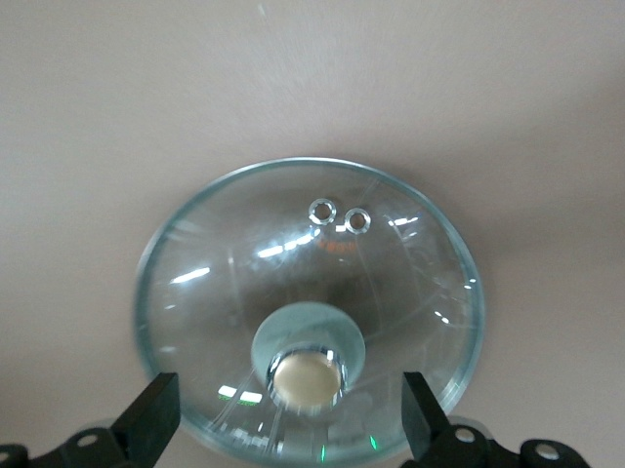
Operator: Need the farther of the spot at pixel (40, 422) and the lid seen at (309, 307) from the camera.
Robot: spot at pixel (40, 422)
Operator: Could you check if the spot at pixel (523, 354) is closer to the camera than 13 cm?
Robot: No
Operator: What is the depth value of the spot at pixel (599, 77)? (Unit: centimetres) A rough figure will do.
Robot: 22
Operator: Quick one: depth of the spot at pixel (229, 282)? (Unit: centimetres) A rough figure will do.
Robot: 25
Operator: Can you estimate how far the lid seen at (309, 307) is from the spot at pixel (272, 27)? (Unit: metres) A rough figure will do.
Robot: 0.17
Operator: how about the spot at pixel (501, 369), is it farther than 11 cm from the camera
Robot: Yes
